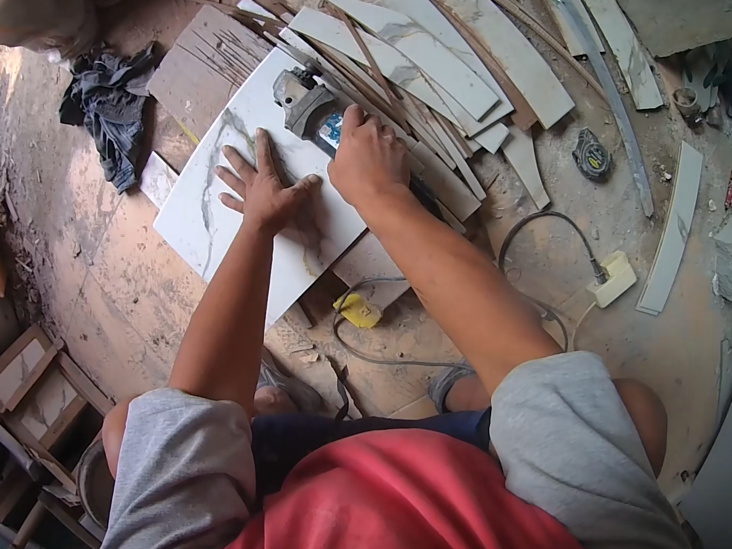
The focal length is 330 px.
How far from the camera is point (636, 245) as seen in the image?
20.50 inches

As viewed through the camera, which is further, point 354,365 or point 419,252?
point 354,365

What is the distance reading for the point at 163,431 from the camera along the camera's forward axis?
0.678 ft

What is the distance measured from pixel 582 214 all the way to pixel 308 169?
1.658ft

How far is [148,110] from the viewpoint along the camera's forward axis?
49.1cm

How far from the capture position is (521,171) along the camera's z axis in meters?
0.478

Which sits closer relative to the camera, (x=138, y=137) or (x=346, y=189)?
(x=346, y=189)

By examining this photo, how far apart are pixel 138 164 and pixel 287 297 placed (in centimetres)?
44.4

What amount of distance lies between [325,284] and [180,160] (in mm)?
388

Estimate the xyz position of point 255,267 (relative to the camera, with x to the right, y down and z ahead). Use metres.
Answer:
(-0.127, -0.008, 0.359)

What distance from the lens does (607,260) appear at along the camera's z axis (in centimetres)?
51.1

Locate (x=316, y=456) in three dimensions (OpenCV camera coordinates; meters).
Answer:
(-0.053, 0.196, 0.310)

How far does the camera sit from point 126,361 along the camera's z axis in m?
0.755

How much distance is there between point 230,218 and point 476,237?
16.69 inches

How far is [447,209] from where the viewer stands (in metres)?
0.476

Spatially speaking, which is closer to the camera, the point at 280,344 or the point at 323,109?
the point at 323,109

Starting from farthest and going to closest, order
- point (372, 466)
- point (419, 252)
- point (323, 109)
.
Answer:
point (323, 109)
point (419, 252)
point (372, 466)

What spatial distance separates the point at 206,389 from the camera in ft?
0.849

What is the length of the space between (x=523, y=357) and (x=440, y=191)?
306mm

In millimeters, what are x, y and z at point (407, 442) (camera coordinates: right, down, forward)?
(39, 158, 277)

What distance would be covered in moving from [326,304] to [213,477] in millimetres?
450

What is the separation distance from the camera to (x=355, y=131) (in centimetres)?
35.3

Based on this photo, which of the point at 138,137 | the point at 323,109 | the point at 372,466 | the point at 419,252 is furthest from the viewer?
the point at 138,137
